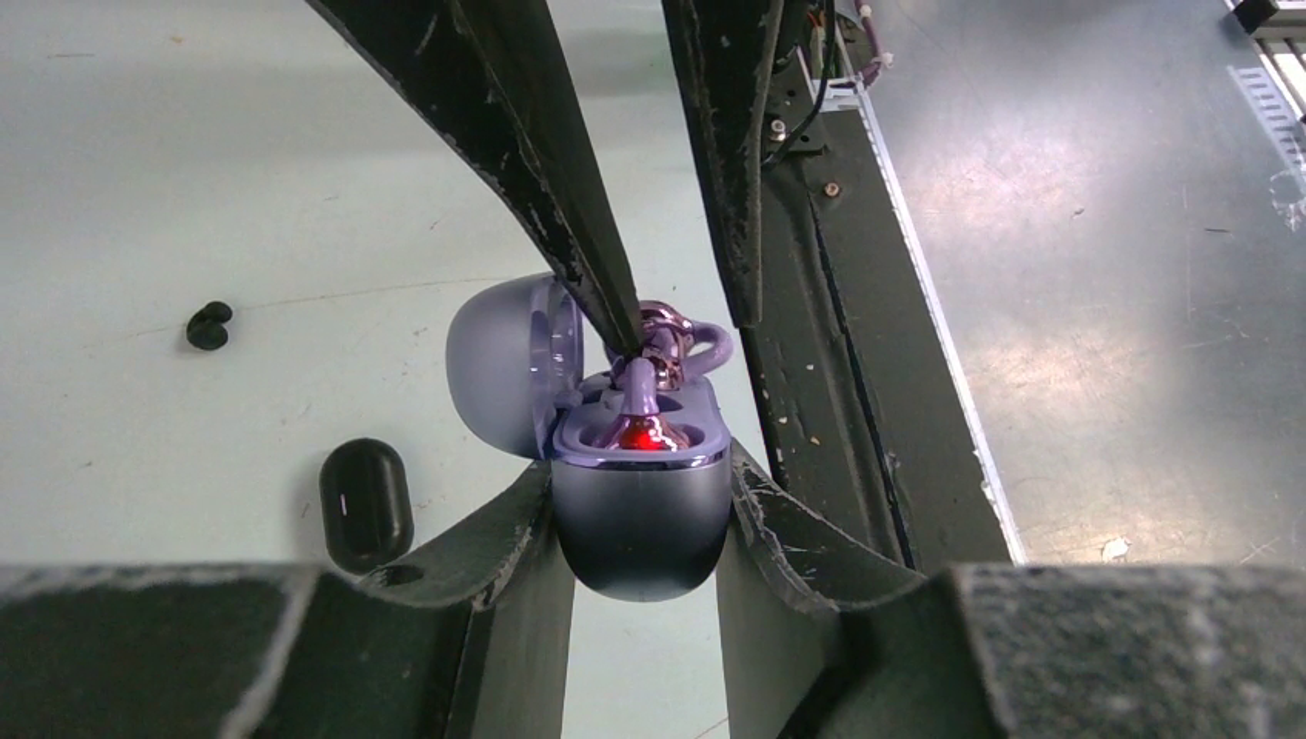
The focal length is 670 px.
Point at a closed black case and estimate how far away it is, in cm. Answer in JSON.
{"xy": [365, 504], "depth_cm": 31.4}
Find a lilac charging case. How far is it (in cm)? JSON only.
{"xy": [639, 524], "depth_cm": 9.2}
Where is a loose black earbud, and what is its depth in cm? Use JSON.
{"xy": [208, 324], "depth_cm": 34.6}
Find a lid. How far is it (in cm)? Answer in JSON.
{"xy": [496, 362], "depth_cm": 9.4}
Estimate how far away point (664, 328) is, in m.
0.12
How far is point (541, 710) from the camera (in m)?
0.10
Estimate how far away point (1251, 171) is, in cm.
50.8
